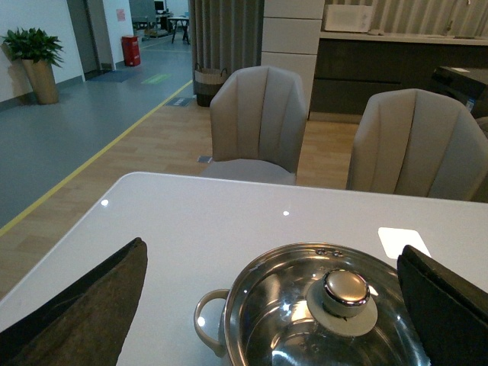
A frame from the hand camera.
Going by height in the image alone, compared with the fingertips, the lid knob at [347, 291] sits lower.
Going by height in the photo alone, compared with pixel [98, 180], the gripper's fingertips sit lower.
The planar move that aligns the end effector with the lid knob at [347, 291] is 0.088 m right and 0.157 m down.
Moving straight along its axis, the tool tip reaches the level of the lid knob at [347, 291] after 0.120 m.
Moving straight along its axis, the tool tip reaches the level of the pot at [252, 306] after 0.167 m.
